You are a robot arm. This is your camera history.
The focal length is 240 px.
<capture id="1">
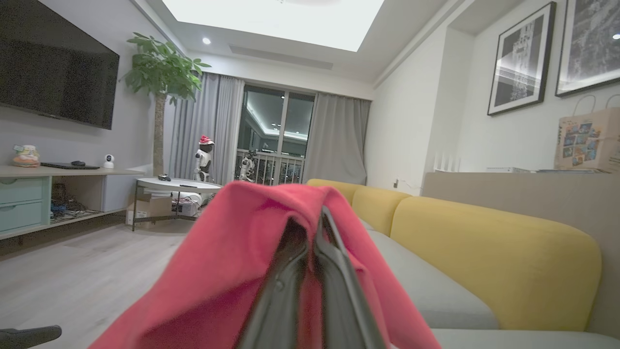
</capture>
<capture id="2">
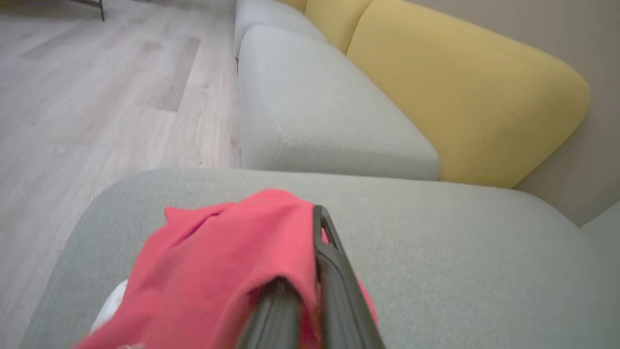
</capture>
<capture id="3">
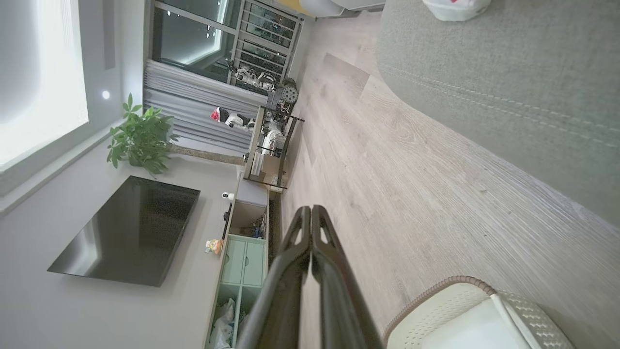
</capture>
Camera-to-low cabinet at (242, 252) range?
185 cm
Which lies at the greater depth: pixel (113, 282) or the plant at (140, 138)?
The plant at (140, 138)
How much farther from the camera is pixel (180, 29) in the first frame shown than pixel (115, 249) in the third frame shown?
156 cm
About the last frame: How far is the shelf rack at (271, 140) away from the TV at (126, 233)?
179 cm
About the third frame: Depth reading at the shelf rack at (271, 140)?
311 cm
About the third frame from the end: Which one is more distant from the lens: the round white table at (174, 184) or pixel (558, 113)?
The round white table at (174, 184)
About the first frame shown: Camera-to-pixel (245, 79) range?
388 cm
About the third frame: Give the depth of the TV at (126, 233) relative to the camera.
196 cm
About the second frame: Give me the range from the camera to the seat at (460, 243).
43 cm
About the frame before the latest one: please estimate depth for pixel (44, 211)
59 cm
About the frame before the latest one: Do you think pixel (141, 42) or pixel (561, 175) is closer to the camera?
Pixel (561, 175)
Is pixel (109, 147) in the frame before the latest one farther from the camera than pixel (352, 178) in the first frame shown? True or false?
False
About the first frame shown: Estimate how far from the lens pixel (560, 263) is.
73 cm
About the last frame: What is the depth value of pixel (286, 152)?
288 cm
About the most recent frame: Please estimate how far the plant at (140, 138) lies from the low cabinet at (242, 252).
199 cm
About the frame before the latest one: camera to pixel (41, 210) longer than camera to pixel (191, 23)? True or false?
False
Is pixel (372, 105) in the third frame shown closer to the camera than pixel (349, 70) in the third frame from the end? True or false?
True
